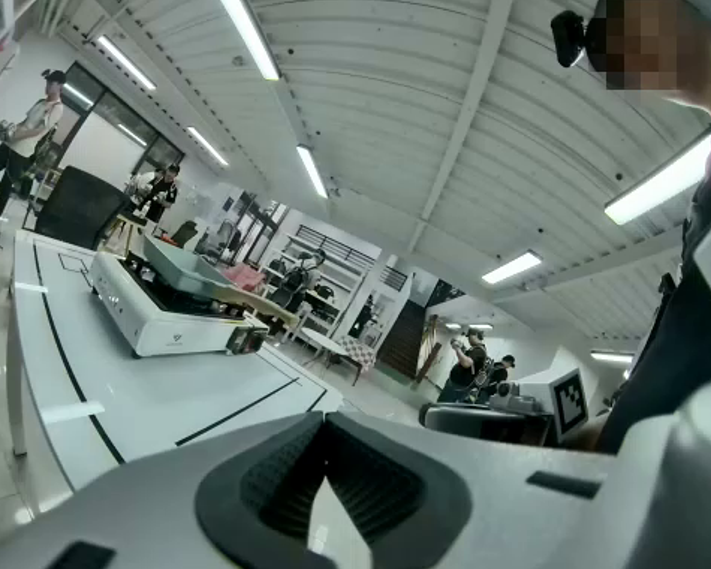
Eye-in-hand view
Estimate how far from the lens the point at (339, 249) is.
About 4749 mm.
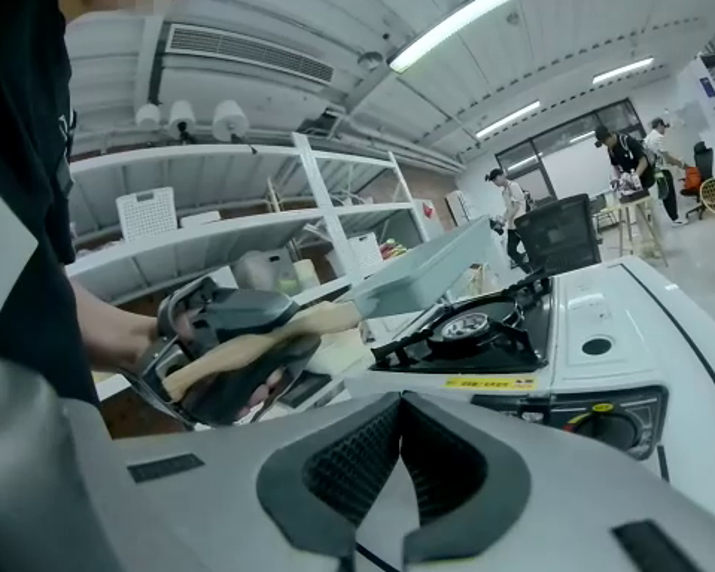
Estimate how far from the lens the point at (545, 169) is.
About 3172 mm.
